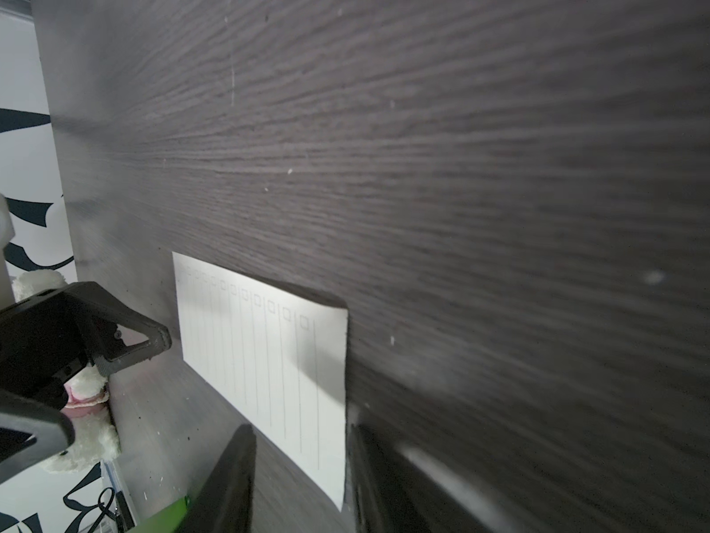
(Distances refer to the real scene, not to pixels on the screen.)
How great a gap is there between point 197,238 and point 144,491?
1.282 ft

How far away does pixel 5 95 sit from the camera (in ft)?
1.344

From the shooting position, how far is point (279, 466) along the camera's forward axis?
0.130 meters

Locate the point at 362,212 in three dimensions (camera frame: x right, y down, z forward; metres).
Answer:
(0.001, -0.014, 0.083)

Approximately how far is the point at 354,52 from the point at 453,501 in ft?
0.360

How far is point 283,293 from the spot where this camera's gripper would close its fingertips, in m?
0.047

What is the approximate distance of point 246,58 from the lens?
4.06 inches

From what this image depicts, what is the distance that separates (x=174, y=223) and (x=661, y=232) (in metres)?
0.191

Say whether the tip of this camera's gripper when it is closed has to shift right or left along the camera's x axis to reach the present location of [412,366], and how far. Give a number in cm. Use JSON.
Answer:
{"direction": "right", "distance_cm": 2.8}

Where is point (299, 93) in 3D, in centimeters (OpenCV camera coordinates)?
(-1.8, -5.0, 9.0)

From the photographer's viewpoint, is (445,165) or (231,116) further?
(231,116)

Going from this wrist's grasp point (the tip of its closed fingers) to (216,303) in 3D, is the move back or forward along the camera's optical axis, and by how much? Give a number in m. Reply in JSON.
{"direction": "forward", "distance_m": 0.051}

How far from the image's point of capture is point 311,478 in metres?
0.116

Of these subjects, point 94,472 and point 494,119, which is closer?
point 494,119

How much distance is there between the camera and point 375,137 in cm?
7.8

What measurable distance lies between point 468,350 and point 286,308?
0.211 ft

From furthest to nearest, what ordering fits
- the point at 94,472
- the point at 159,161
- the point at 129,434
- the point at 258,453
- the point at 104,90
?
1. the point at 94,472
2. the point at 129,434
3. the point at 104,90
4. the point at 159,161
5. the point at 258,453

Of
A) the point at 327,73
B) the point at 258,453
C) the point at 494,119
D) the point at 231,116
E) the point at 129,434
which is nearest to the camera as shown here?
the point at 494,119

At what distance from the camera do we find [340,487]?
0.349 feet

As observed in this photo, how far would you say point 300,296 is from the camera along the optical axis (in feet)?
0.342

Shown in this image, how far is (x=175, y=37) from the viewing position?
0.433 ft

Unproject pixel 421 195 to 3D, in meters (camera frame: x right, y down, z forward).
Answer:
(0.015, -0.016, 0.073)

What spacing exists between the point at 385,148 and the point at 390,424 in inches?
2.81

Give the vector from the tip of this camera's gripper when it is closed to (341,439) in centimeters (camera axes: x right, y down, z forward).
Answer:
(0.9, 0.4, 0.9)

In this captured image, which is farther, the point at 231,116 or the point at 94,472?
the point at 94,472

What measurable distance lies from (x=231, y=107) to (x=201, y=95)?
26 mm

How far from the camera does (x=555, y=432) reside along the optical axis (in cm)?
6.4
